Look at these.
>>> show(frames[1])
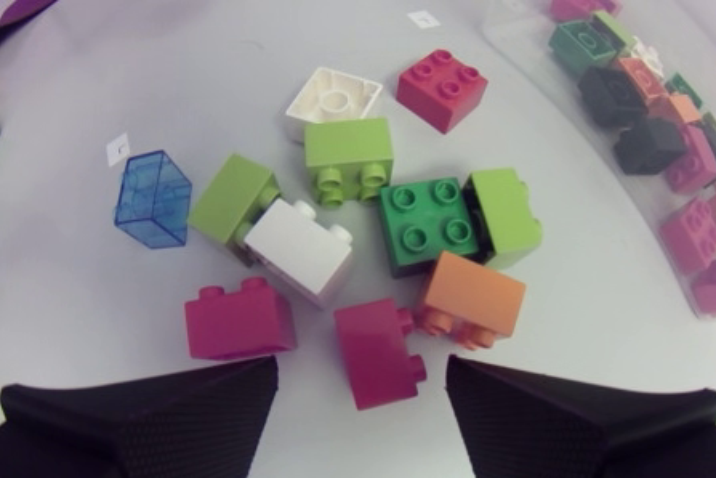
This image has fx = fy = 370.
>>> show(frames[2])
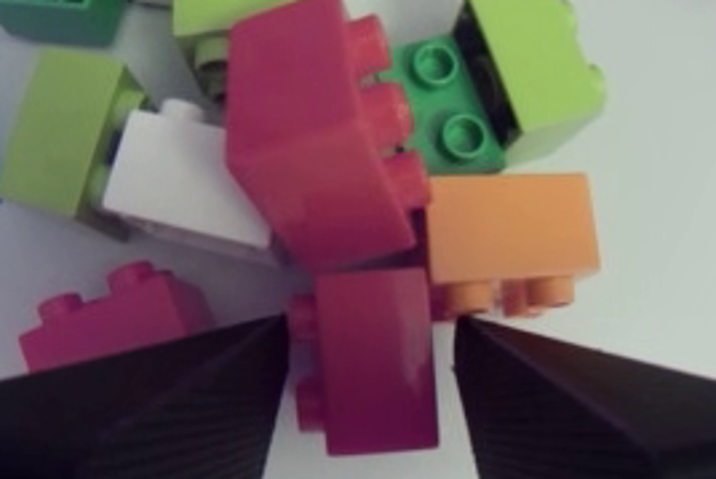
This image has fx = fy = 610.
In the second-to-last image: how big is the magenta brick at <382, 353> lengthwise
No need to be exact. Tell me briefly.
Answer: It measures roughly 31 millimeters.
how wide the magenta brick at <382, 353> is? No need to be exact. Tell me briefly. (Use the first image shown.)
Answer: 20 millimeters
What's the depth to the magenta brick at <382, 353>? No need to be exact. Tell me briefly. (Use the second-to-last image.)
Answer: 108 millimeters or so.
